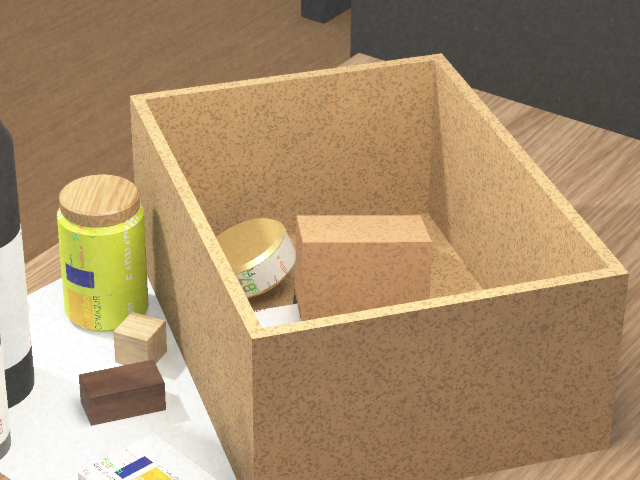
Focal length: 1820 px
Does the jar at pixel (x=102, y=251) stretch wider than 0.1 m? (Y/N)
N.
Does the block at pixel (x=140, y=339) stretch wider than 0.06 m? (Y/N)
N.
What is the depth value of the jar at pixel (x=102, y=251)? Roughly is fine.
1.6 m.
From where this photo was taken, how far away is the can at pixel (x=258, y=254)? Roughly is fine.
1.6 m.
